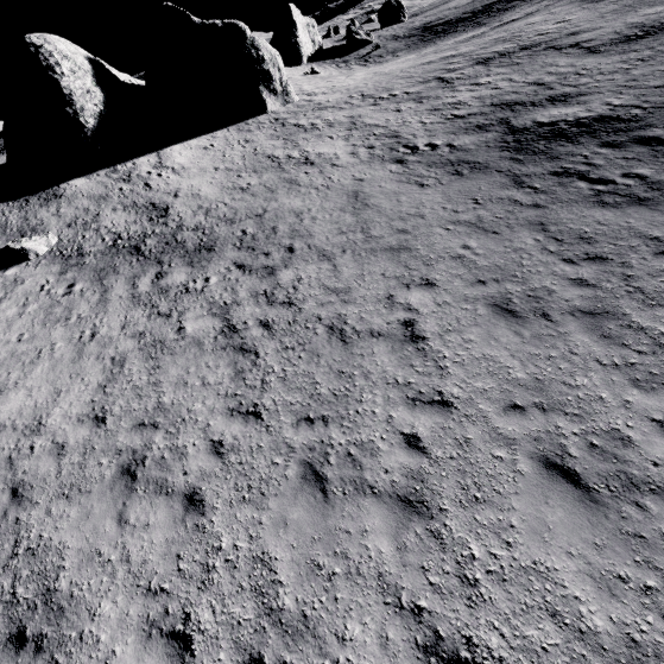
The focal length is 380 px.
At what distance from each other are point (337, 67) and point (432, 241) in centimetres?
6180

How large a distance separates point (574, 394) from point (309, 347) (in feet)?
19.3

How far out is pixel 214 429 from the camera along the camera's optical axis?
843cm

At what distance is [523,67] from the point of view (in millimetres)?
23337

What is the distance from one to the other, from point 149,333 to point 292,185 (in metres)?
10.4

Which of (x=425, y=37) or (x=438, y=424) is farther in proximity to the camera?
(x=425, y=37)

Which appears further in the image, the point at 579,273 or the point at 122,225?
the point at 122,225

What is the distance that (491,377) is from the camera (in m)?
7.72

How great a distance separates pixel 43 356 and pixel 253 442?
852 centimetres

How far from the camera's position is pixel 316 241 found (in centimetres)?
1412

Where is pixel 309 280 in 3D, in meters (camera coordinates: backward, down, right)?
(-12.26, -1.60, -0.72)

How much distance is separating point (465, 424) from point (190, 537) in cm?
540

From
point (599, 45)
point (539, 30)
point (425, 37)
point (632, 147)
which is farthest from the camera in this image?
point (425, 37)

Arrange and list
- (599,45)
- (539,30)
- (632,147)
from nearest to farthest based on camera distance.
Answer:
(632,147) → (599,45) → (539,30)

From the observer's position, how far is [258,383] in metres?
9.25

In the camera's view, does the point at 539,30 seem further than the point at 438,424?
Yes

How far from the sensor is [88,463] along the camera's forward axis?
8.41m

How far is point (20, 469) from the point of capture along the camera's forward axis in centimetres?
865

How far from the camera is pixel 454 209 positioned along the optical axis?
13.3 metres

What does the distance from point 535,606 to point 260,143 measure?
86.2 feet

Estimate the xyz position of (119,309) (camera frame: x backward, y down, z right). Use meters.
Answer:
(-13.34, -0.75, -7.42)

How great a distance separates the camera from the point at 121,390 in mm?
10126

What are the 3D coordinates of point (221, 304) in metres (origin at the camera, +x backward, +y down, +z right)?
(-12.31, -0.84, -3.56)
